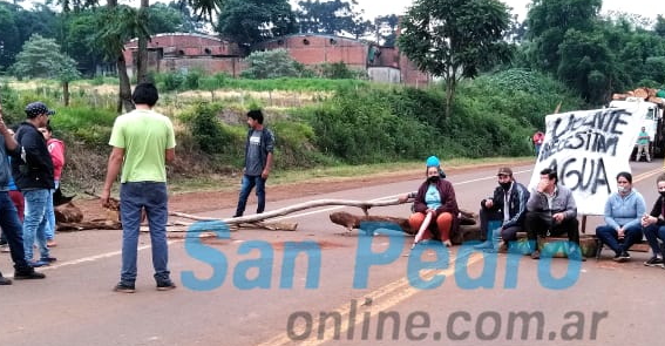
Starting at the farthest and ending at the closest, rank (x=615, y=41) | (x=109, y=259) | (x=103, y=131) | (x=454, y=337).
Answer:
1. (x=615, y=41)
2. (x=103, y=131)
3. (x=109, y=259)
4. (x=454, y=337)

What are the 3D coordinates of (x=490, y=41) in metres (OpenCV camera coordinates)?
(7.59, -6.29, 37.48)

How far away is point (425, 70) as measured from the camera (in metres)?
38.6

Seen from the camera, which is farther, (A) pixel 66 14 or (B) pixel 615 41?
(B) pixel 615 41

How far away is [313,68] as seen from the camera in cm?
6453

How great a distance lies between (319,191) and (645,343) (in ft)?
46.1

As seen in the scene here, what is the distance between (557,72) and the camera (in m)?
55.4

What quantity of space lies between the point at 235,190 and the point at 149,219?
12.6 metres

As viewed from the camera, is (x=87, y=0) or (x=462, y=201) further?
(x=87, y=0)

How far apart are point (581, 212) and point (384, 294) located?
3997 millimetres

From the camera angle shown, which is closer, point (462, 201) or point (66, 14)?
point (462, 201)

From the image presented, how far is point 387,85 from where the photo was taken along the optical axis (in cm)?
4156

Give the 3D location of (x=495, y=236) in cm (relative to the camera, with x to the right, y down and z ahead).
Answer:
(213, 83, 1023)

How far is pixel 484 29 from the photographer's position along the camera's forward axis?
121 ft

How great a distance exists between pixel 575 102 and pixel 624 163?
4578cm

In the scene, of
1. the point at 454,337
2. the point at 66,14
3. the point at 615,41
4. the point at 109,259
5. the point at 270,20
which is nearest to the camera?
the point at 454,337

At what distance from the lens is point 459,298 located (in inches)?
289

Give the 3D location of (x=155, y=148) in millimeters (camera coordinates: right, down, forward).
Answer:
(-1661, -232, 7422)

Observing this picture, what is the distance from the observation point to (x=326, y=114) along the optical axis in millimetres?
31492

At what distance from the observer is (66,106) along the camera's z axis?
22359mm

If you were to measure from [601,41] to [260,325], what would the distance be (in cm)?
5126

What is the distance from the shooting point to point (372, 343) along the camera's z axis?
5759 mm

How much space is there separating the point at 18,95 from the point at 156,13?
15.1 feet
